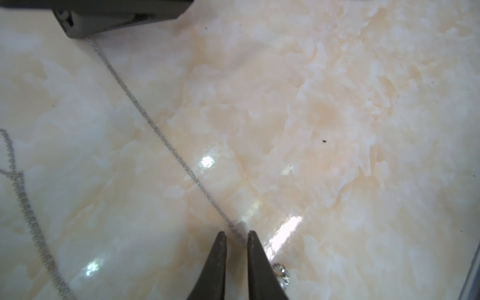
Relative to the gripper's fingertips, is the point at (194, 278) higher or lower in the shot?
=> lower
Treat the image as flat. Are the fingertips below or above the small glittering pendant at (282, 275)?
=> above
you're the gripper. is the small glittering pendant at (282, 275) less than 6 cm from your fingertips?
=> yes
